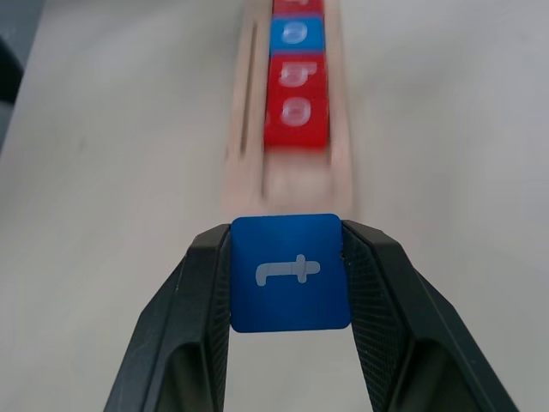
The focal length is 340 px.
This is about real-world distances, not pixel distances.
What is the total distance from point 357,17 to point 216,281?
0.224 meters

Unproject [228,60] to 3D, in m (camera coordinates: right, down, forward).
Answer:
(-0.027, -0.095, 0.221)

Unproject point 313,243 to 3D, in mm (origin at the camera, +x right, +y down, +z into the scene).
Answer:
(12, 11, 96)

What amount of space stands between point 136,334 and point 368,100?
0.175 m

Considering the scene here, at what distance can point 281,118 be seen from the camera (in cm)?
17.7

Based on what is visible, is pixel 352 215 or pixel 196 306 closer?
pixel 196 306

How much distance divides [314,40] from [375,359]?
0.182 m

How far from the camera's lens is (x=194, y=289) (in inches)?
2.59

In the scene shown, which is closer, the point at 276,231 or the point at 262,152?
the point at 276,231

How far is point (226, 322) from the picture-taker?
0.261 feet

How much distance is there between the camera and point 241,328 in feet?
0.292

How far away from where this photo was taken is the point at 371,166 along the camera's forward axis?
0.567 ft

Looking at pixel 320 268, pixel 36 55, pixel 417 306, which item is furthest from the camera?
pixel 36 55

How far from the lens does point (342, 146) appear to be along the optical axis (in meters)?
0.179

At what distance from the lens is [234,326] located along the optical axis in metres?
0.089

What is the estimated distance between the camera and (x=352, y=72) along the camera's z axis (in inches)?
8.05

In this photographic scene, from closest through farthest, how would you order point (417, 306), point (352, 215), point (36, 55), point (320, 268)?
1. point (417, 306)
2. point (320, 268)
3. point (352, 215)
4. point (36, 55)

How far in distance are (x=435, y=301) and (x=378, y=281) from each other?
0.011 m

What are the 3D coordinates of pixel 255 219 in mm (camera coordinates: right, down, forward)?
(-4, 4, 99)

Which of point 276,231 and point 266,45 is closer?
point 276,231

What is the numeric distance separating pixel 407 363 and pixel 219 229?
5.7cm

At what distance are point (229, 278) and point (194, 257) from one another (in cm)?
1.8

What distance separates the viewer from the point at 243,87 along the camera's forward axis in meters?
0.198
